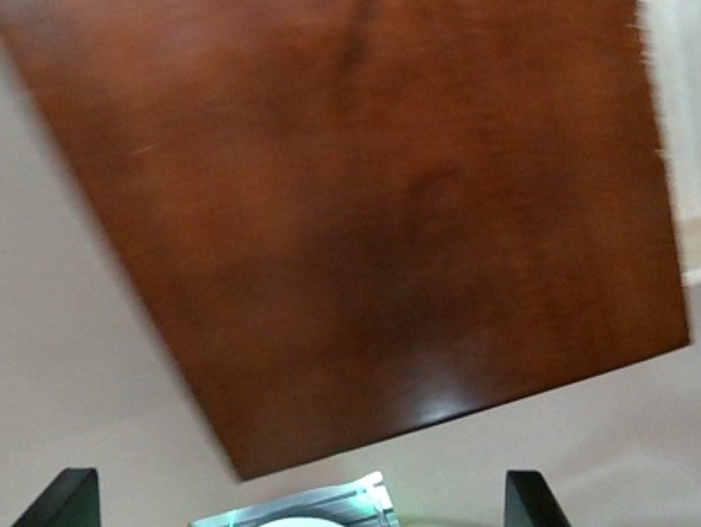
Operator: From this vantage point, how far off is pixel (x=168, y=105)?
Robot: It's about 28.6 centimetres away.
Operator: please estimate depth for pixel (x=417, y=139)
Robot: About 30.0 centimetres from the camera.
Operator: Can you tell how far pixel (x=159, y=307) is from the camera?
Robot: I'd say 33.1 centimetres.
